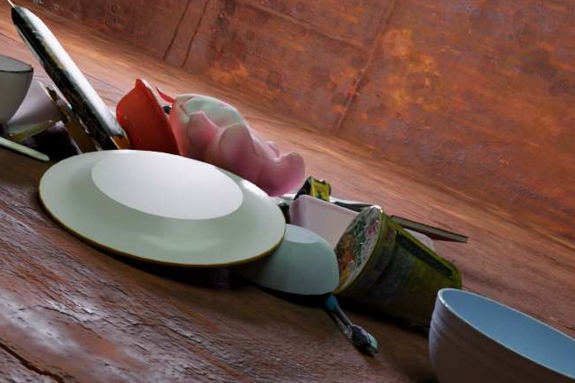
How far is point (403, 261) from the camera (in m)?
0.746
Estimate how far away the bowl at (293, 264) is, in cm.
75.7
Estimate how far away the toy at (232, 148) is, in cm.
97.1
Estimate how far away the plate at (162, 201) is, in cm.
74.2
